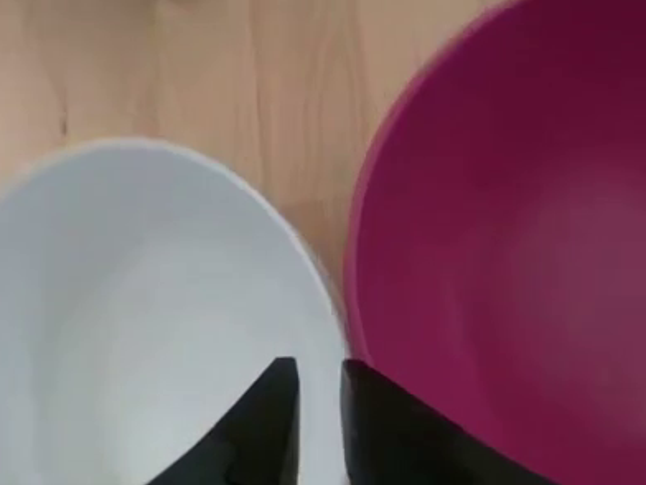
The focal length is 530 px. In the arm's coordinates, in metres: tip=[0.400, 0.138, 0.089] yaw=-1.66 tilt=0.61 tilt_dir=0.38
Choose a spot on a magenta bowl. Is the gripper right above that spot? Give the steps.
Magenta bowl: at (577, 246)
Spot straight below the gripper: (378, 388)
Gap right in the image ≈ 0.068 m
Gap up in the image ≈ 0.047 m
Image right, in the arm's axes = (cos(yaw), sin(yaw)) = (cos(-1.66), sin(-1.66)) = (-0.089, -0.996)
Image up, in the arm's axes = (-sin(yaw), cos(yaw)) = (0.996, -0.089)
Move = gap right · image right + gap up · image up = 0.068 · (-0.089, -0.996) + 0.047 · (0.996, -0.089) = (0.041, -0.072) m
New position = tip + move = (0.400, 0.138) + (0.041, -0.072) = (0.441, 0.066) m
Distance to move = √(0.041² + (-0.072)²) = 0.083 m
Lined up (within 0.02 m)? 0.083 ≥ 0.02, so no
